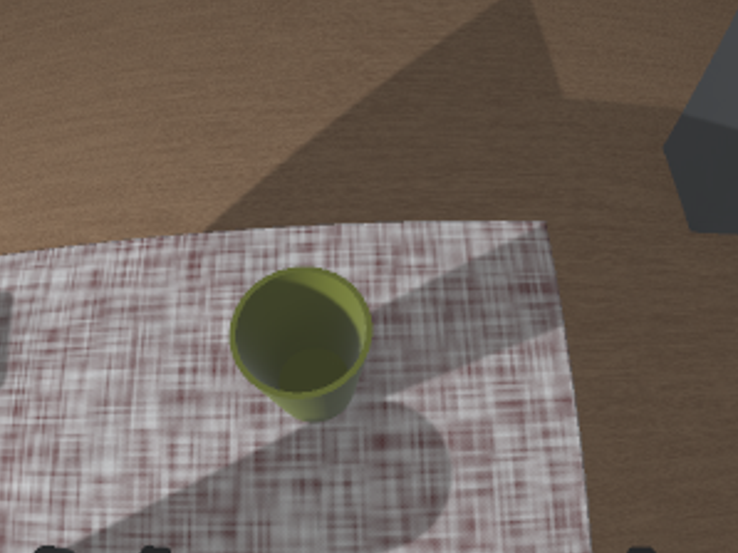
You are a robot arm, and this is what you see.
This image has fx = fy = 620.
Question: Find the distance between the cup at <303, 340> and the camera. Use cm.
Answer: 35.2 cm

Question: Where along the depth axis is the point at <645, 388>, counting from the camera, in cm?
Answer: 132.9 cm

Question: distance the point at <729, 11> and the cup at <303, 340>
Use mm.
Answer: 2514 mm

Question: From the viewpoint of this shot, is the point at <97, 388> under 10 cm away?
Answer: nope

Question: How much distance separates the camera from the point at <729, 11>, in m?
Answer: 2.057 m

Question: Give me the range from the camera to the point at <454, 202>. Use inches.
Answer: 61.7 in

